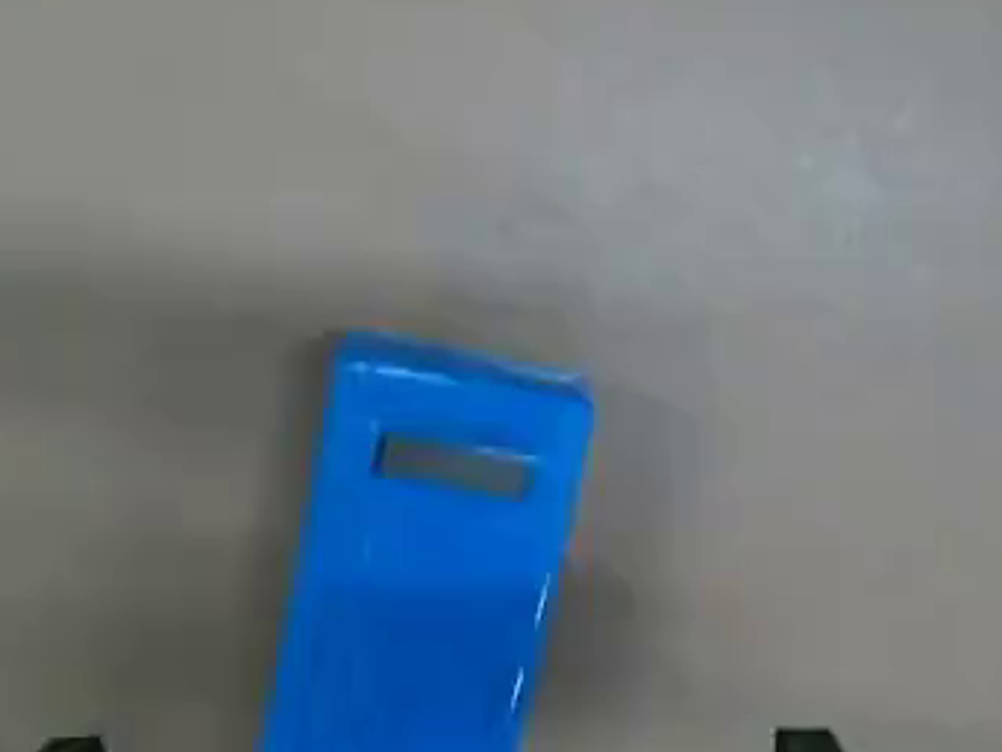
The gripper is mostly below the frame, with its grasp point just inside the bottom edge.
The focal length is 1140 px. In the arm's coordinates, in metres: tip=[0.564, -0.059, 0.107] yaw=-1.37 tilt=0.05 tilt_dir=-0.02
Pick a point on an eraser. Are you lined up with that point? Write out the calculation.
Eraser: at (421, 618)
Spot straight below the gripper: (469, 597)
Error right in the image ≈ -0.009 m
Error up in the image ≈ -0.003 m
Image right, in the arm's axes = (cos(yaw), sin(yaw)) = (cos(-1.37), sin(-1.37)) = (0.199, -0.980)
Image up, in the arm's axes = (-sin(yaw), cos(yaw)) = (0.980, 0.199)
Move = error right * image right + error up * image up = -0.009 * (0.199, -0.980) + (-0.003) * (0.980, 0.199) = (-0.005, 0.008) m
New position = tip + move = (0.564, -0.059) + (-0.005, 0.008) = (0.559, -0.051) m
Length of the move = sqrt((-0.005)^2 + 0.008^2) = 0.009 m
Lined up (within 0.02 m)? 0.009 < 0.02, so yes
